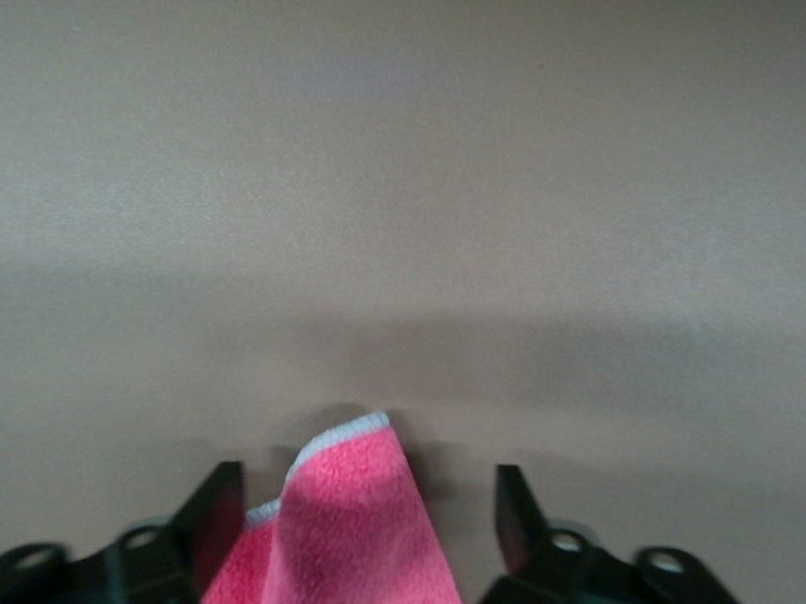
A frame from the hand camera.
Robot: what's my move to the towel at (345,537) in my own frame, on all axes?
left: 0.7 centimetres, down: 0.4 centimetres, back: 2.6 centimetres
